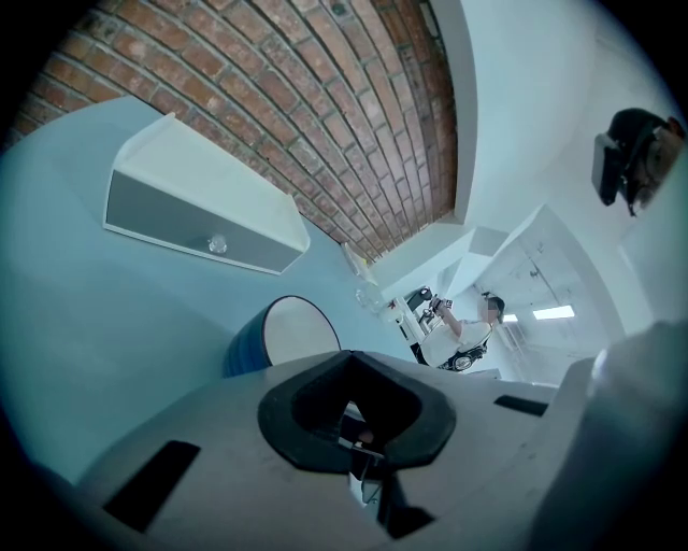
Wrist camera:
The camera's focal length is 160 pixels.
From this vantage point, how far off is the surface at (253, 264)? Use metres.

0.210 metres, roughly.

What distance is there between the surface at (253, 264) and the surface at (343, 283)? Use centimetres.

Estimated: 33.0 centimetres.

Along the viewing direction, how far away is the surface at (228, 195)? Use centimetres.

About 14.5 centimetres.

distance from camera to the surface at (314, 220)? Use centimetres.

Somewhere near 59.7 centimetres.

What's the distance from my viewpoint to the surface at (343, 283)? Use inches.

About 20.2 inches.

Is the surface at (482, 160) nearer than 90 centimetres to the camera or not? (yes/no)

yes

